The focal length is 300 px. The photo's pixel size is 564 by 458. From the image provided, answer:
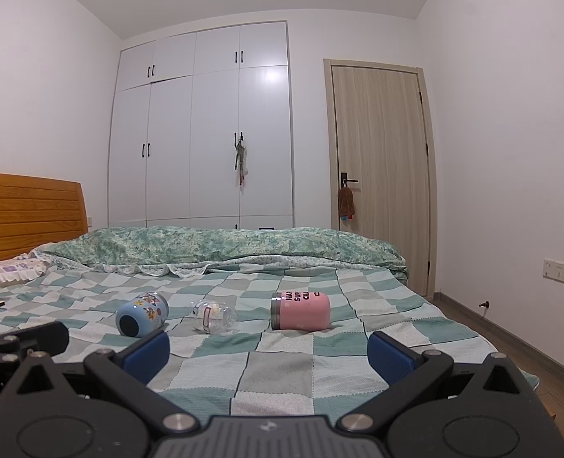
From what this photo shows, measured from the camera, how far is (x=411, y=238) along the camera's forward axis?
229.7 centimetres

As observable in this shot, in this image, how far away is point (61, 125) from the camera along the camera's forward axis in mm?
1739

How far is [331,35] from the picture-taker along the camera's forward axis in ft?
7.523

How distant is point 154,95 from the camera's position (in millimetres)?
2385

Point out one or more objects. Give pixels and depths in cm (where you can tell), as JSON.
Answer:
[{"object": "pink tumbler", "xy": [300, 310], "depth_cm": 54.8}, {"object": "door", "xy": [379, 171], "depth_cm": 230.8}, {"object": "white wardrobe", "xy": [203, 130], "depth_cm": 237.0}, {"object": "clear glass cup", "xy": [214, 316]}, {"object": "blue cartoon cup", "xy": [142, 314], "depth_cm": 49.5}, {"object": "rolled floral quilt", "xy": [220, 248], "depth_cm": 123.4}]

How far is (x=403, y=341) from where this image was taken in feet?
1.454

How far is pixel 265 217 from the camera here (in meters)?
2.361

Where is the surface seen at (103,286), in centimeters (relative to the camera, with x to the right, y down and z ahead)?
(-63.7, 19.2, 93.6)

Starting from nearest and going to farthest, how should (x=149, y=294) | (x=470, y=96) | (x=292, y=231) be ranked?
(x=149, y=294), (x=292, y=231), (x=470, y=96)

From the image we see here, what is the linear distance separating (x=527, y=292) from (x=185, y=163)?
8.369 ft

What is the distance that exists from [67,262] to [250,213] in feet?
4.728

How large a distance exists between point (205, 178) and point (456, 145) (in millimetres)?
1970

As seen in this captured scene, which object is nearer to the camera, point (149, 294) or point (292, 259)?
point (149, 294)

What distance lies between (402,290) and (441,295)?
1.782 metres

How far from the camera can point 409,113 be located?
2.279 meters

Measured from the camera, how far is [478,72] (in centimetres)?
148.2

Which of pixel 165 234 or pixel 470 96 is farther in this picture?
pixel 470 96

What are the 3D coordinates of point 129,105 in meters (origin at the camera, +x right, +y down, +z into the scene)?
(-1.384, -1.185, 2.402)
